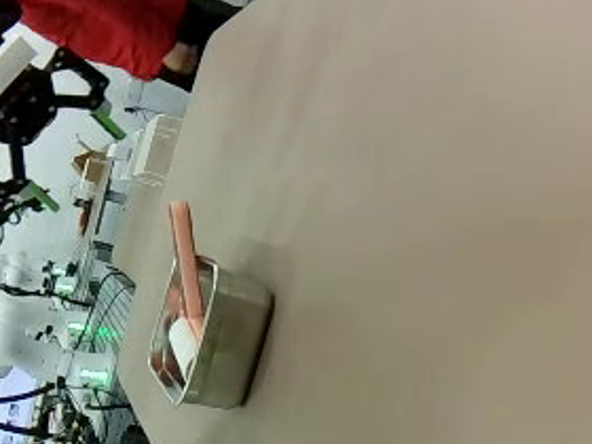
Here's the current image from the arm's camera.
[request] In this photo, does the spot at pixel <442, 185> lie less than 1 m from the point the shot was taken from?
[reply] Yes
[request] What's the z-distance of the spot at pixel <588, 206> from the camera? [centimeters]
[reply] 32.7 cm
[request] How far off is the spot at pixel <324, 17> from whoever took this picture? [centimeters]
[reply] 74.0 cm
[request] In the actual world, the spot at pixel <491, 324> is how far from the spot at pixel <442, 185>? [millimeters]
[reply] 109 mm
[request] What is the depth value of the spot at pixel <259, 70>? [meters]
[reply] 0.911 m
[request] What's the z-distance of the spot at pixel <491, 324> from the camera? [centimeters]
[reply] 36.7 cm
